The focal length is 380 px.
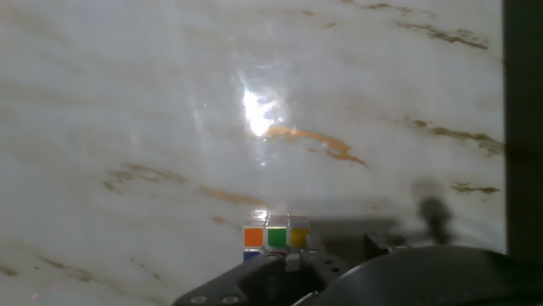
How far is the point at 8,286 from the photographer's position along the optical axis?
37.6 centimetres

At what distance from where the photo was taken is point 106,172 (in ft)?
1.23

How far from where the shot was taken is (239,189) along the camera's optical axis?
1.209 feet

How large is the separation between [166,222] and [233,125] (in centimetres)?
11.3

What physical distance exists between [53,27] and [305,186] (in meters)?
0.29

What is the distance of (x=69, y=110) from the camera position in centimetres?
37.8

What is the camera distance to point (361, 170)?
0.36 metres

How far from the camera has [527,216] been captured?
0.36 m

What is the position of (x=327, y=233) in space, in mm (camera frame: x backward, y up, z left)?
(-364, -74, -48)

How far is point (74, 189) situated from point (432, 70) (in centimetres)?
36.2

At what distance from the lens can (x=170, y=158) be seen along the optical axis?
37.2 cm

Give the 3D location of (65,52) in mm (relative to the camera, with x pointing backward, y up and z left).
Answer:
(-379, 101, 208)

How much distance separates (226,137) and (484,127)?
243 mm

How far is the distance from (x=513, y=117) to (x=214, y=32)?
29.4cm

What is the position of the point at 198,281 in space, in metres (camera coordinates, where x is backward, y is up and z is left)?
(-0.367, -0.121, 0.075)

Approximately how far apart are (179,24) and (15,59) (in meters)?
0.17

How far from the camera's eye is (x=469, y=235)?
358 mm

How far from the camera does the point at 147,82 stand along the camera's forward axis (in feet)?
1.23
